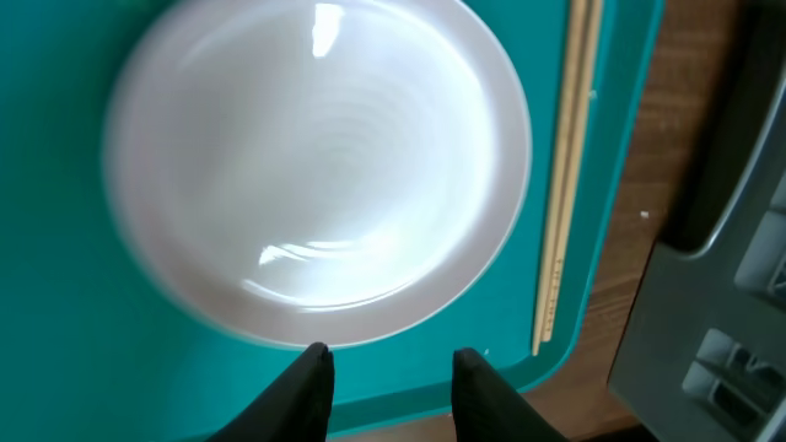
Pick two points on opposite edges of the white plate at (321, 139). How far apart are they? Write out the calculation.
Real size: about 19.8 cm
Opposite edges: (106, 173), (528, 173)
Size in the image = 528 - 106 = 422 px
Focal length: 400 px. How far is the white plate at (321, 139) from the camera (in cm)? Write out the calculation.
Depth = focal length * real size / size in the image = 400 * 19.8 / 422 = 18.8 cm
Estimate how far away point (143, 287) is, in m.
0.196
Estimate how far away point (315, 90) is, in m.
0.170
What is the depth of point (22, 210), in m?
0.166
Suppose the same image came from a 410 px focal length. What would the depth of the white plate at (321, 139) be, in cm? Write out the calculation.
Depth = focal length * real size / size in the image = 410 * 19.8 / 422 = 19.2 cm
